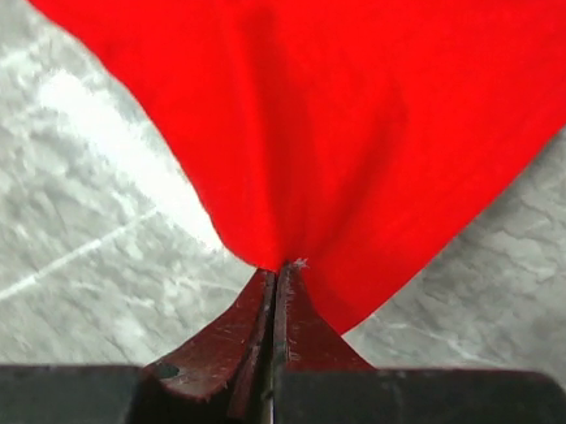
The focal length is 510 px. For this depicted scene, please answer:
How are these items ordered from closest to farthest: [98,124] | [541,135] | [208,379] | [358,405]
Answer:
[358,405], [208,379], [541,135], [98,124]

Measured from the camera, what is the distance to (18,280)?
0.267 metres

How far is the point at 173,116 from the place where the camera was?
0.783 ft

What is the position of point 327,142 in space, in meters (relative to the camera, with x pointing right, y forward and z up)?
(0.019, 0.222, 0.030)

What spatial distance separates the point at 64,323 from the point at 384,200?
0.172 m

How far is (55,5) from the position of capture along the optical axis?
0.252 metres

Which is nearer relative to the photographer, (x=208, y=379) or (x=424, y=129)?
(x=208, y=379)

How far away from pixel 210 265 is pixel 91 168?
0.077m

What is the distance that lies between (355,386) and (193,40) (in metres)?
0.226

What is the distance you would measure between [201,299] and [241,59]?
113mm

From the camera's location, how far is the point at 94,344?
259 mm

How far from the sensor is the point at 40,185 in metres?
0.262

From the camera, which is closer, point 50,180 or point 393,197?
point 393,197

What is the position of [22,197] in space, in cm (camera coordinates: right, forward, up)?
(-13.4, 26.5, 0.8)

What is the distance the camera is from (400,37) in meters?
0.214

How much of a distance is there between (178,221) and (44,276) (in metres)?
0.079

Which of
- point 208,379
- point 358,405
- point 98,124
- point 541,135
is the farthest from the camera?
point 98,124

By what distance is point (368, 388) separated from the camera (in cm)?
3.3

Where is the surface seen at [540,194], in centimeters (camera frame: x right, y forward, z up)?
(10.8, 21.0, 0.7)

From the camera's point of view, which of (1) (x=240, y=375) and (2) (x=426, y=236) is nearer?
(1) (x=240, y=375)

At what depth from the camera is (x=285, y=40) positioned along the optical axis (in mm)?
226

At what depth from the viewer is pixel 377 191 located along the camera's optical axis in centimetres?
21.7

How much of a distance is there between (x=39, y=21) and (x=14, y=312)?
0.492 feet
